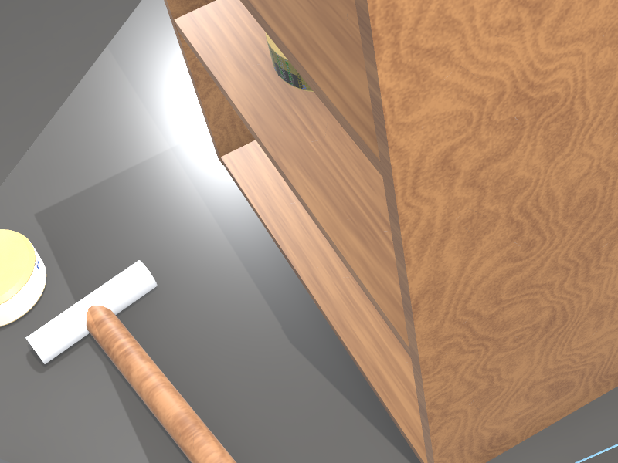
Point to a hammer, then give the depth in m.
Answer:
(130,359), 0.787 m

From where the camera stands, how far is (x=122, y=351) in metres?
0.793

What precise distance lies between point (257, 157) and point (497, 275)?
40.6 cm

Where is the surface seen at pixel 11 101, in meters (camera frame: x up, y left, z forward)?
(0.276, 0.631, 2.163)

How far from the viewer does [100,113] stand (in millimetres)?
1001

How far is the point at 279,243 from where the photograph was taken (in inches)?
33.55

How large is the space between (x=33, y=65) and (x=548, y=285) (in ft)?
6.035

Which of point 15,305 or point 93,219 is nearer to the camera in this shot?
point 15,305

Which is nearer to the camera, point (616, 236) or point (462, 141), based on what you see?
point (462, 141)

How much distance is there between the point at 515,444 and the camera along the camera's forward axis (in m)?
0.720

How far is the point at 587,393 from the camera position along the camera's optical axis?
28.29 inches

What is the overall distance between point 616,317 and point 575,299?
0.197 feet

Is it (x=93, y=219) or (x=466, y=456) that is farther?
(x=93, y=219)

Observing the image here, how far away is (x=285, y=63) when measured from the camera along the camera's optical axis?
709mm

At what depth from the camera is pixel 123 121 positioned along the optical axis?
0.989m

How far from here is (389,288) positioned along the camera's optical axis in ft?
2.003

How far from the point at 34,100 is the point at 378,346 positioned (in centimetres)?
155.8

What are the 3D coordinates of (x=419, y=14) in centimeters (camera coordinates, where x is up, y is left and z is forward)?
(8.3, -4.2, 38.9)
